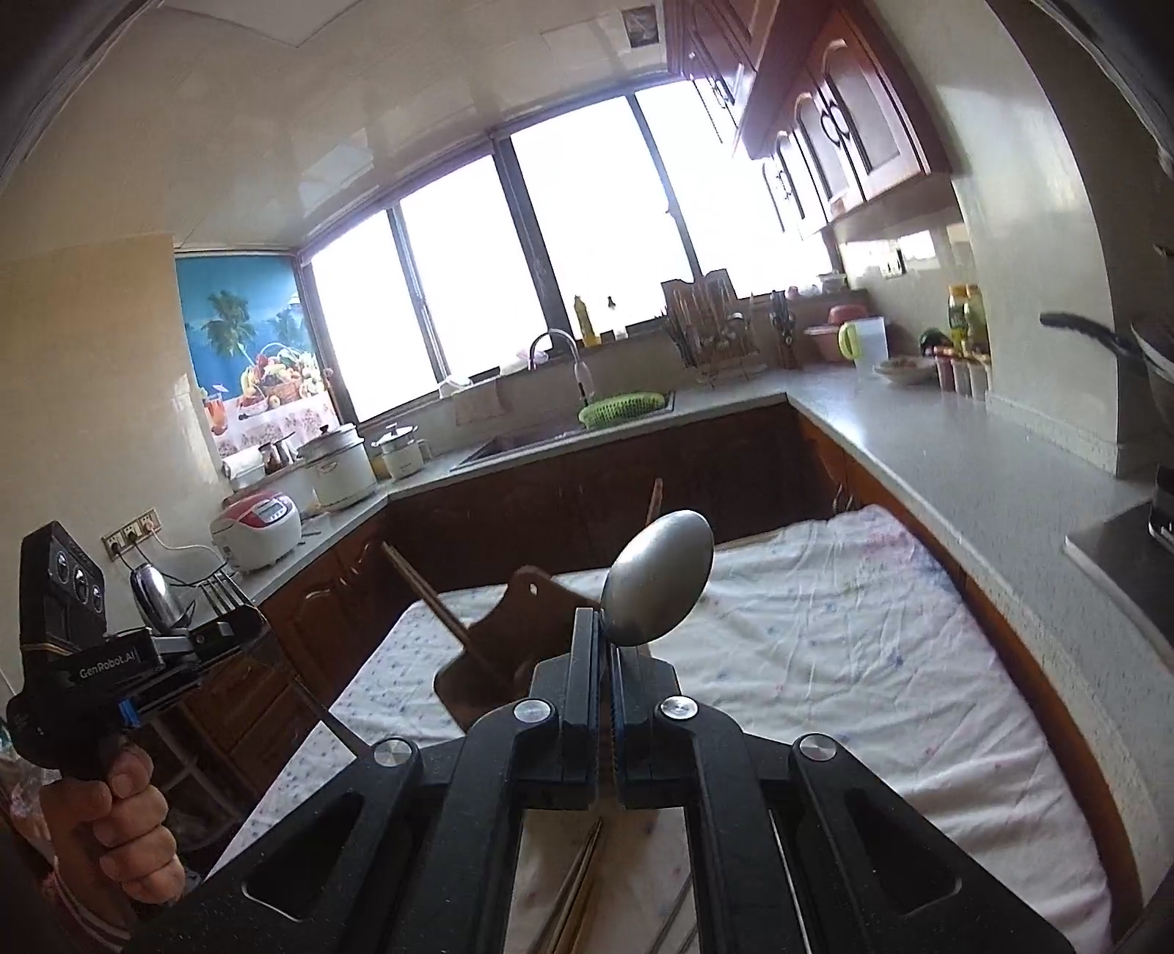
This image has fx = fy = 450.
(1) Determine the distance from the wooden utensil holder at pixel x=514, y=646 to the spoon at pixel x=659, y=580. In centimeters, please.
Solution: Approximately 24.6 cm
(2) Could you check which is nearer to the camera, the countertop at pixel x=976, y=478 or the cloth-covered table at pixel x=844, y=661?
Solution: The cloth-covered table
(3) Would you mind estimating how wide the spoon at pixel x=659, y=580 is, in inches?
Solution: Approximately 0.8 in
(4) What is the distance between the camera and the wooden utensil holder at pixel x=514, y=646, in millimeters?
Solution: Approximately 316 mm
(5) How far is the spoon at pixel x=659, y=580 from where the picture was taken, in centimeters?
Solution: Approximately 9.8 cm
